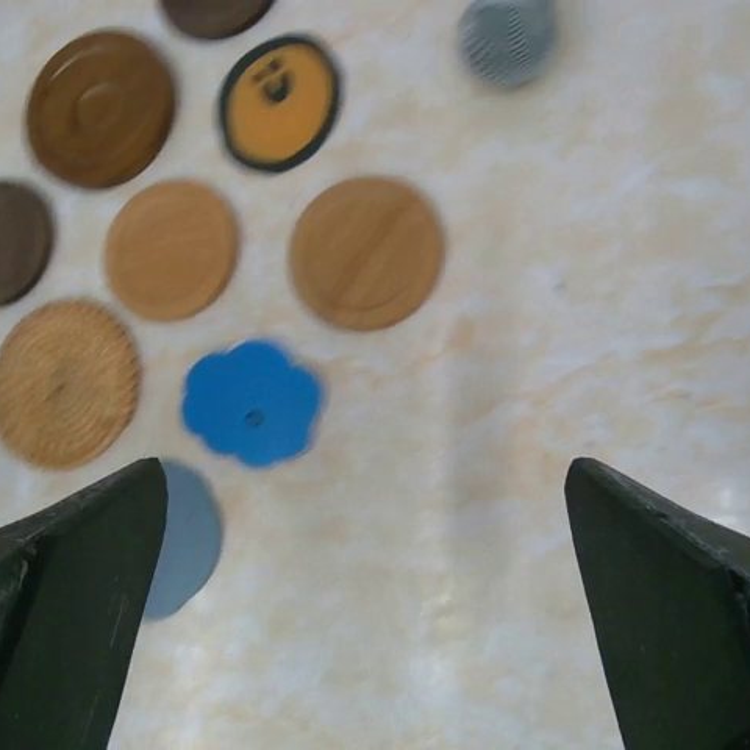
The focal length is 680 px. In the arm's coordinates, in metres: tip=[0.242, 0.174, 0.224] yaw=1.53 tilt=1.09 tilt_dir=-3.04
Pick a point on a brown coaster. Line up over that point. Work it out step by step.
Brown coaster: pixel (63, 386)
Spot straight below the gripper: (484, 500)
Error right in the image ≈ -0.256 m
Error up in the image ≈ 0.071 m
Image right, in the arm's axes = (cos(yaw), sin(yaw)) = (cos(1.53), sin(1.53)) = (0.041, 0.999)
Image up, in the arm's axes = (-sin(yaw), cos(yaw)) = (-0.999, 0.041)
Move = error right * image right + error up * image up = -0.256 * (0.041, 0.999) + 0.071 * (-0.999, 0.041) = (-0.081, -0.253) m
New position = tip + move = (0.242, 0.174) + (-0.081, -0.253) = (0.161, -0.079) m
Distance to move = sqrt((-0.081)^2 + (-0.253)^2) = 0.266 m
Lined up already (within 0.02 m)? 0.266 >= 0.02, so no
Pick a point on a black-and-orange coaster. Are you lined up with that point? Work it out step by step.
Black-and-orange coaster: pixel (278, 102)
Spot straight below the gripper: (484, 500)
Error right in the image ≈ -0.117 m
Error up in the image ≈ 0.241 m
Image right, in the arm's axes = (cos(yaw), sin(yaw)) = (cos(1.53), sin(1.53)) = (0.041, 0.999)
Image up, in the arm's axes = (-sin(yaw), cos(yaw)) = (-0.999, 0.041)
Move = error right * image right + error up * image up = -0.117 * (0.041, 0.999) + 0.241 * (-0.999, 0.041) = (-0.246, -0.107) m
New position = tip + move = (0.242, 0.174) + (-0.246, -0.107) = (-0.004, 0.067) m
Distance to move = sqrt((-0.246)^2 + (-0.107)^2) = 0.268 m
Lined up (within 0.02 m)? 0.268 >= 0.02, so no
